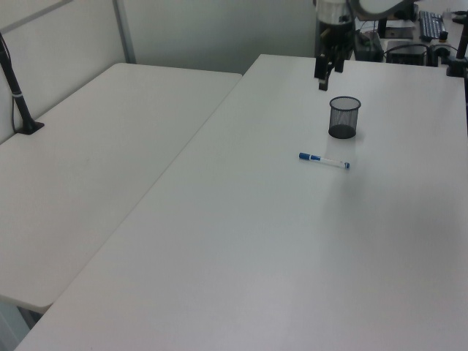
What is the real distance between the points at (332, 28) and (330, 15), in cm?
3.5
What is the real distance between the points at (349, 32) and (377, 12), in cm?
16.4
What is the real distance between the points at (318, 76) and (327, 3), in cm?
16.5
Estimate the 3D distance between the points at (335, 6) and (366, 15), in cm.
10.1
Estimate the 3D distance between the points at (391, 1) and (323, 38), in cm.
21.6
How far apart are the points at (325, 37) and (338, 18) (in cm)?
6.0
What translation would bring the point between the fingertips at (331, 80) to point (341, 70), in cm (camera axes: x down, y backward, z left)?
-3.0, -1.7, -2.8
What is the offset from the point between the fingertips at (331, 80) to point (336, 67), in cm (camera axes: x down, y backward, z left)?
-3.7, -1.9, -1.7
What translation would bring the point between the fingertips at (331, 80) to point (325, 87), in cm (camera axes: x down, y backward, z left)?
2.4, 3.9, 2.3
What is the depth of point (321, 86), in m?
1.075
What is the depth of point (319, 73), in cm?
104.9
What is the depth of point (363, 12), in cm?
85.4
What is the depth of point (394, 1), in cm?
81.2
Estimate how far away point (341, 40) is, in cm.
99.8
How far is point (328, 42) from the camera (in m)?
1.006
